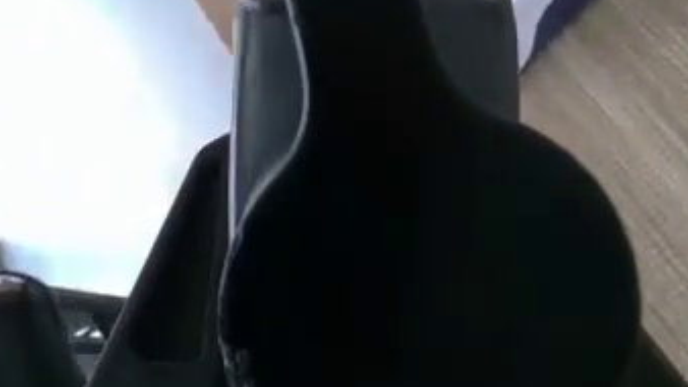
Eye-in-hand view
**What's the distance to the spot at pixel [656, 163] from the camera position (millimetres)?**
233 mm

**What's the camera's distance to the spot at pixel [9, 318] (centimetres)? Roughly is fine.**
43 cm

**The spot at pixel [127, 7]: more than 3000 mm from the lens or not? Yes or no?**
No

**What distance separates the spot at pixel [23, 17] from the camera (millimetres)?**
1711 mm

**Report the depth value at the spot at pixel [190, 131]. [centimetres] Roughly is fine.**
140 cm

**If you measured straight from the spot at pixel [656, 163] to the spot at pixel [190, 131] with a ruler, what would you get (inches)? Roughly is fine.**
49 in

